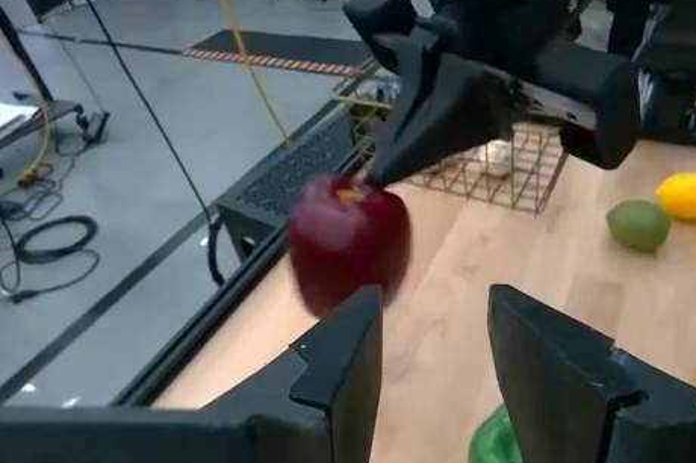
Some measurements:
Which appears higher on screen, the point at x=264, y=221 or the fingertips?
the point at x=264, y=221
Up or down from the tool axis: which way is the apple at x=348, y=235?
down
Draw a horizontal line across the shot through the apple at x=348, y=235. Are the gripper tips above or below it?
below
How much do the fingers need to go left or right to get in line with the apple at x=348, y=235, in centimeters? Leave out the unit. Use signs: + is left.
3.2
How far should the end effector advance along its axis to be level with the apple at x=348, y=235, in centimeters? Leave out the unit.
13.0
